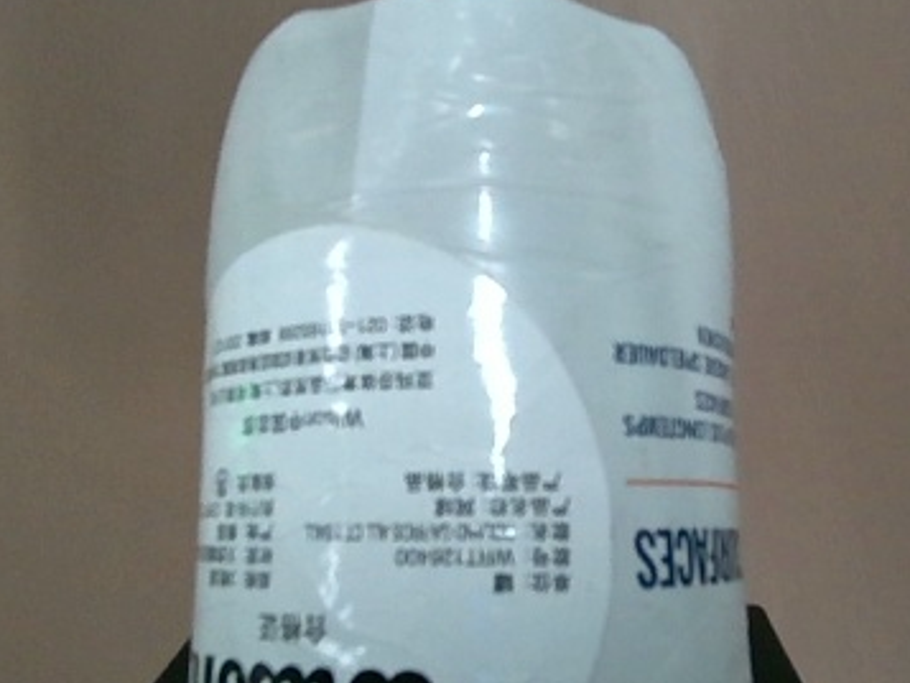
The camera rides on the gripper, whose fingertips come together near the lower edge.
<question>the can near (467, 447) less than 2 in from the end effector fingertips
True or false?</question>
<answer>False.</answer>
